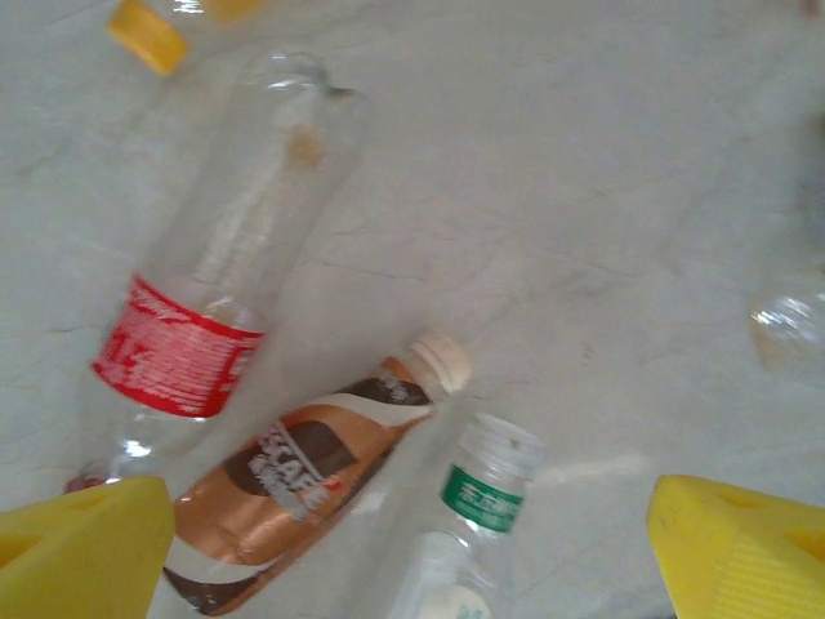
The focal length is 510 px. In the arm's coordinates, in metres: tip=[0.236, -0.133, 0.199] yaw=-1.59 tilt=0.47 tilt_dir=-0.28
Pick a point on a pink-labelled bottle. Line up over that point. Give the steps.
Pink-labelled bottle: at (190, 328)
Spot straight below the gripper: (365, 385)
Gap right in the image ≈ -0.074 m
Gap up in the image ≈ 0.029 m
Image right, in the arm's axes = (cos(yaw), sin(yaw)) = (cos(-1.59), sin(-1.59)) = (-0.019, -1.000)
Image up, in the arm's axes = (-sin(yaw), cos(yaw)) = (1.000, -0.019)
Move = gap right * image right + gap up * image up = -0.074 * (-0.019, -1.000) + 0.029 * (1.000, -0.019) = (0.030, 0.073) m
Goal = tip + move = (0.236, -0.133) + (0.030, 0.073) = (0.266, -0.060) m
Distance to move = sqrt(0.030^2 + 0.073^2) = 0.079 m
Lined up to begin with (within 0.02 m)? 0.079 >= 0.02, so no
